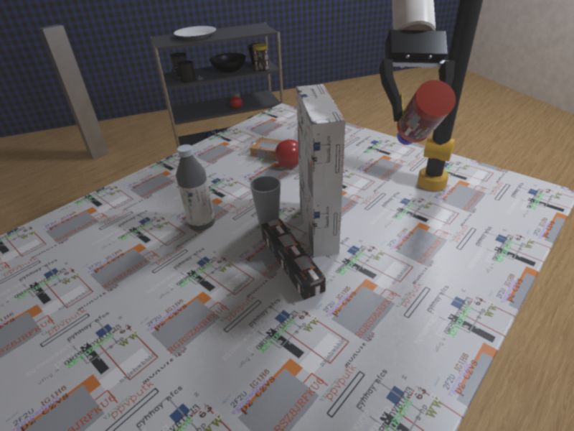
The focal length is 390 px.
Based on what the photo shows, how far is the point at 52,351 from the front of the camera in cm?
65.7

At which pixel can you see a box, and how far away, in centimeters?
(265, 148), 113.5 centimeters

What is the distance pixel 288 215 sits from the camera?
3.037ft

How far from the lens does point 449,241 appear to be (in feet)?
2.716

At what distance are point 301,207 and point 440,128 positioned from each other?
1.195 ft

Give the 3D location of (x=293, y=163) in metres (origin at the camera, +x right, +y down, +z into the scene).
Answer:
(0.019, -0.142, 1.066)

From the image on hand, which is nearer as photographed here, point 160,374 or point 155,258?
point 160,374

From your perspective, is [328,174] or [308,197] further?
[308,197]

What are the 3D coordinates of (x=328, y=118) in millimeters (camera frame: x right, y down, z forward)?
(69, -158, 641)

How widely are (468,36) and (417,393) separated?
67.0 centimetres

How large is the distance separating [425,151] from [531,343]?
0.970 metres

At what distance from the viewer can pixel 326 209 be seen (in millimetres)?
737

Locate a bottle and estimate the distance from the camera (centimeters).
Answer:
(425, 111), 51.7 centimeters

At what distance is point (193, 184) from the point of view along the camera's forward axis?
81.9 centimetres

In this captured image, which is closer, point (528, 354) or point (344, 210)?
point (344, 210)

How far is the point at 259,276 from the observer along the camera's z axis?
0.771 m

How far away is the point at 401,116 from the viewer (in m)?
0.576

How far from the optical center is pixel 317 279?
0.706 m

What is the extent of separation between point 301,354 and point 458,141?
2457mm
